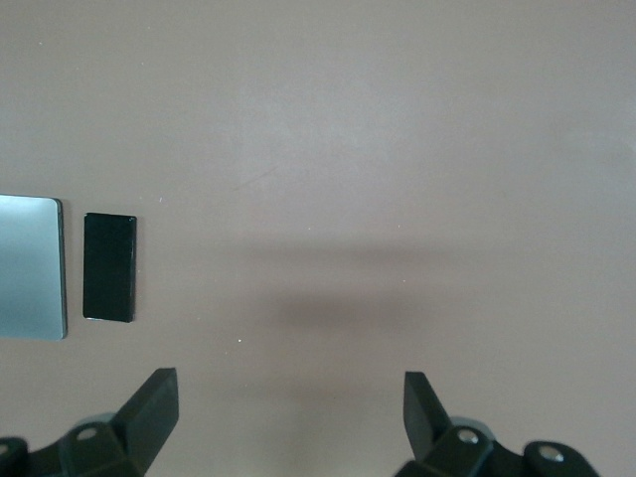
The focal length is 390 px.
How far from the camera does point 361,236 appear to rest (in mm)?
549

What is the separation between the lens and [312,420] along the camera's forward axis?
592 mm

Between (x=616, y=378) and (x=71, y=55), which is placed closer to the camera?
(x=71, y=55)

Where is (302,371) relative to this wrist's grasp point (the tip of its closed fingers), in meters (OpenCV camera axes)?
(-0.016, 0.138, 0.416)

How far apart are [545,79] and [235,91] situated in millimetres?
420

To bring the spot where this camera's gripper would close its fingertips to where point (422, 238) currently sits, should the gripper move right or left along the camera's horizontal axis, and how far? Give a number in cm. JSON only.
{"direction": "right", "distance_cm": 15.6}

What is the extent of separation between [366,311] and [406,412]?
1.396 ft

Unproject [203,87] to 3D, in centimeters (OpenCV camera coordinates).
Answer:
(-16.0, -20.8, 52.2)

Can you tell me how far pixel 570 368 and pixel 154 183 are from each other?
0.671 meters

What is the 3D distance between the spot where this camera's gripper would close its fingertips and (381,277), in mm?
406

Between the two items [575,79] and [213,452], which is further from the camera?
[213,452]

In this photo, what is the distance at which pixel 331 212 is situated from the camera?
1.786 feet

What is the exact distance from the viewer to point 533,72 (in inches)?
20.18

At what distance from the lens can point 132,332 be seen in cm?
57.5

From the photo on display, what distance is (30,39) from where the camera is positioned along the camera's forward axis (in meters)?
0.516

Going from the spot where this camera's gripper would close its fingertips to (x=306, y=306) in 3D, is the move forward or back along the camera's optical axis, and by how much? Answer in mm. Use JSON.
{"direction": "forward", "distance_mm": 402}

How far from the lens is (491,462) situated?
0.098m

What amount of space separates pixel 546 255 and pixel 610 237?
0.309 ft

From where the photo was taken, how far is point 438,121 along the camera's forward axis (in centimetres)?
52.4

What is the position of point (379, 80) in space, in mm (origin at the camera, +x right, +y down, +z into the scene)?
(79, -215, 517)

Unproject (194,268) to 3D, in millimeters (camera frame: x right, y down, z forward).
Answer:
(-184, 42, 559)

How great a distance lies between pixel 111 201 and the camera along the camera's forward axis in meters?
0.547

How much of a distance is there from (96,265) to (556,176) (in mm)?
664

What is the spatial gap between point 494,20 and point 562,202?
26.5cm

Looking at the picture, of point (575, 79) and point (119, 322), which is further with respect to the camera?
point (119, 322)
